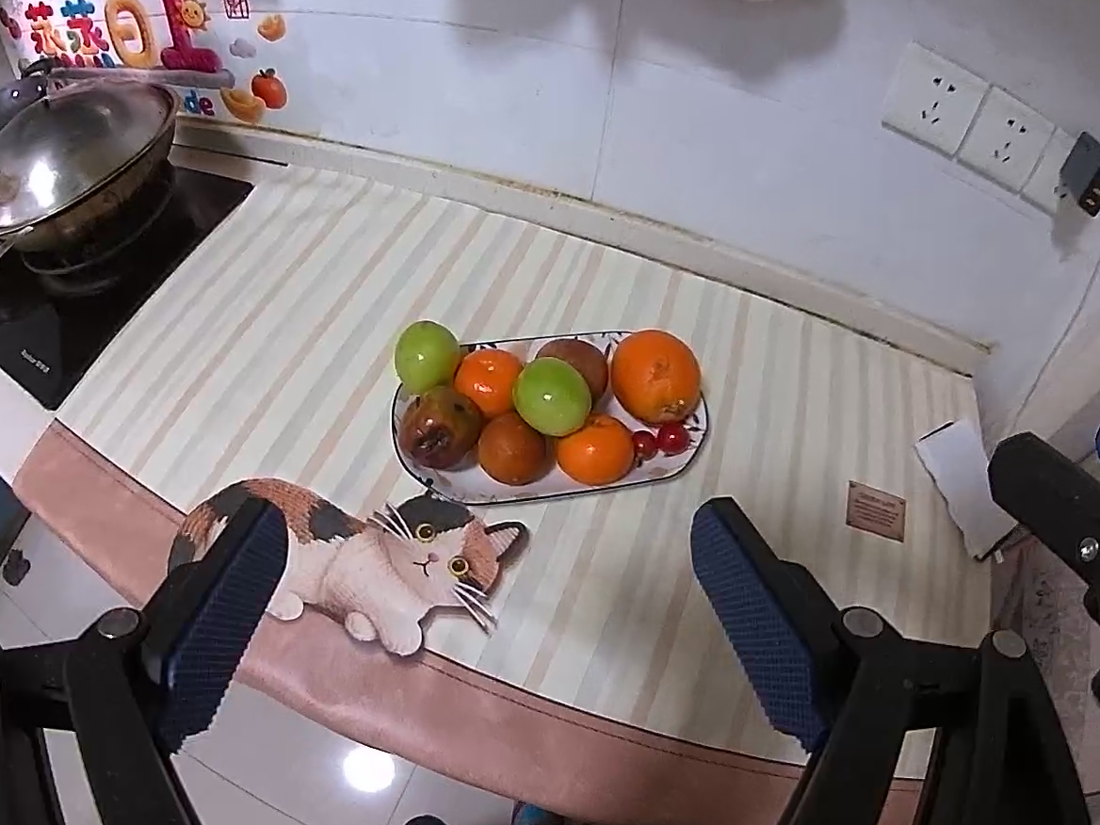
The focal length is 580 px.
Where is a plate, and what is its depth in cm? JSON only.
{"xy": [463, 483], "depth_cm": 46.7}
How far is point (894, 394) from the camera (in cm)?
54.0
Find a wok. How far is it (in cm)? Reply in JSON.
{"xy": [76, 155], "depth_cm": 50.3}
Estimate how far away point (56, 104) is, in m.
0.514
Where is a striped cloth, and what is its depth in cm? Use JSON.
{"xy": [259, 360], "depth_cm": 55.8}
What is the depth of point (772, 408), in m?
0.530
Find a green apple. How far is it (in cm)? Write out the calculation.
Position in the image: (427, 355)
Endpoints: (394, 365), (458, 344)
Size in the image = sqrt((458 - 394)**2 + (365 - 344)**2) = 67 px
Real size ~ 5.6 cm
Distance = focal length * real size / size in the image = 580 * 5.6 / 67 = 48.5 cm
